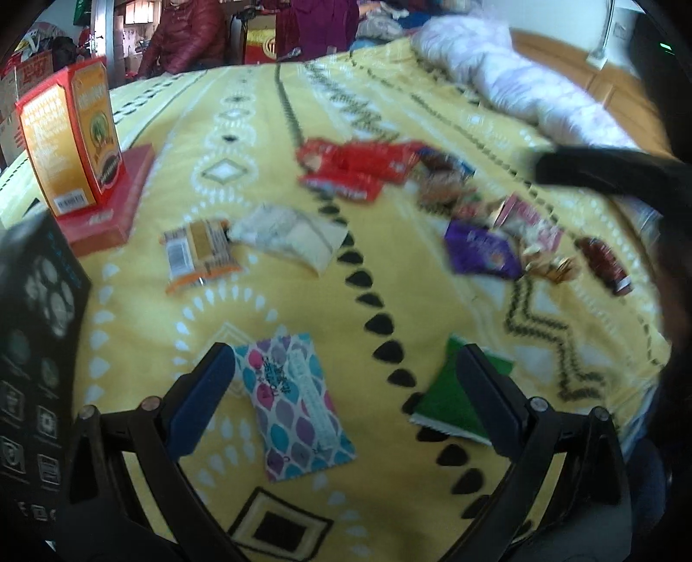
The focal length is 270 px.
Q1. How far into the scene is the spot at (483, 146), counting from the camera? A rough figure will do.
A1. about 41 centimetres

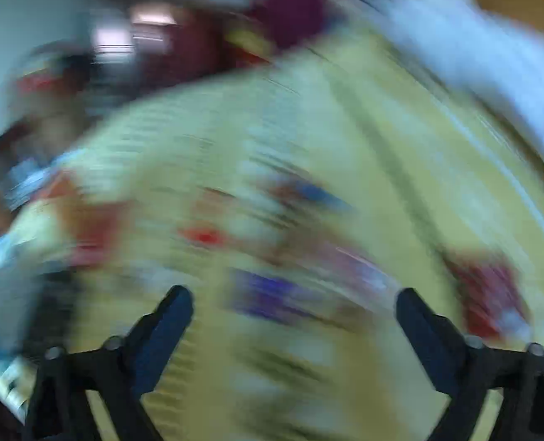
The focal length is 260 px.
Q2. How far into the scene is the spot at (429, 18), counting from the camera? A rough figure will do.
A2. about 49 centimetres

